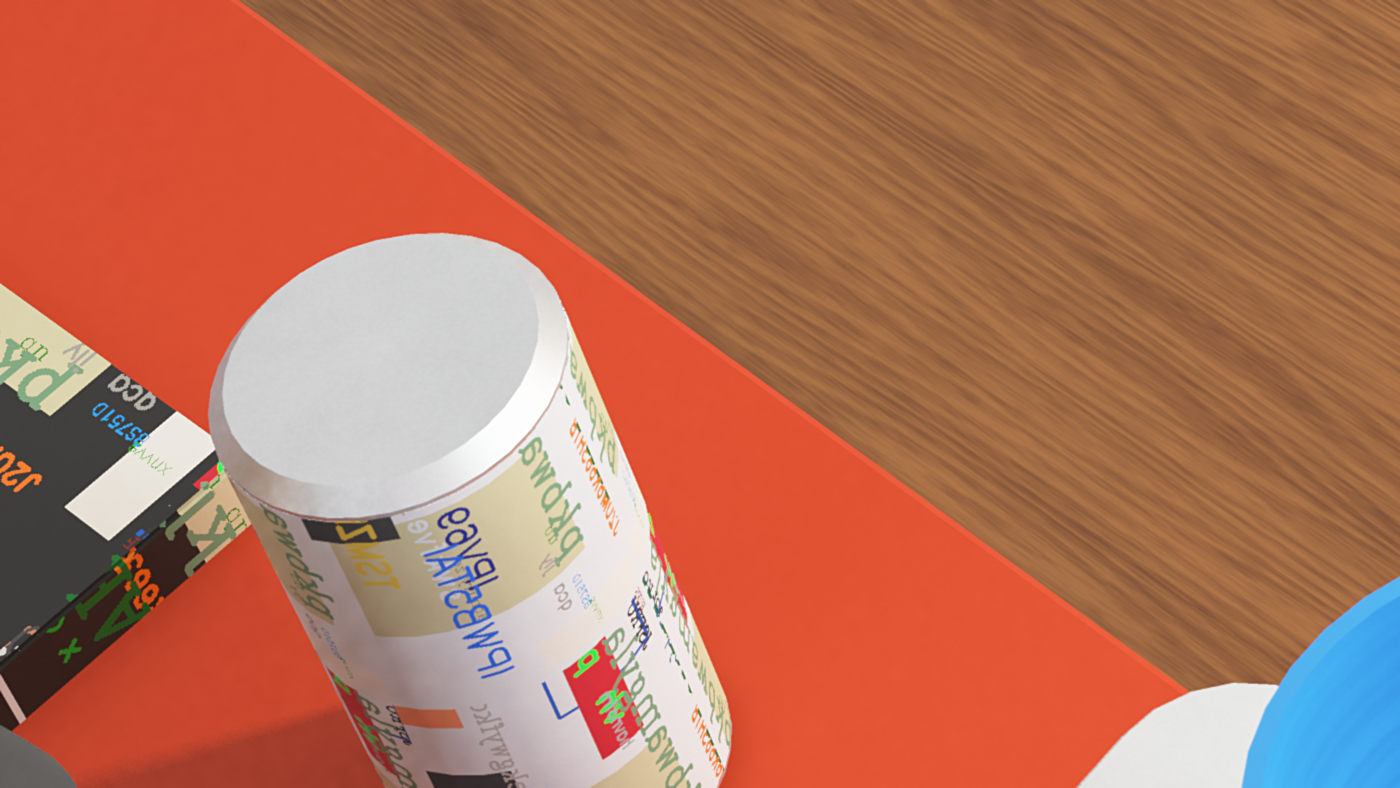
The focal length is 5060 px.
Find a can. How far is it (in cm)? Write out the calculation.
Pixel: (464, 526)
Edge pixels: (298, 616), (633, 476)
Apparent size = √((633 − 298)² + (616 − 476)²) = 363 px
Actual size ≈ 6.5 cm
Distance from the camera = focal length × actual size ÷ apparent size = 5060 × 6.5 ÷ 363 = 90.6 cm
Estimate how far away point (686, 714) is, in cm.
93.9
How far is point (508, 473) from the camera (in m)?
0.871
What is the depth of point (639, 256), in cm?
194.1
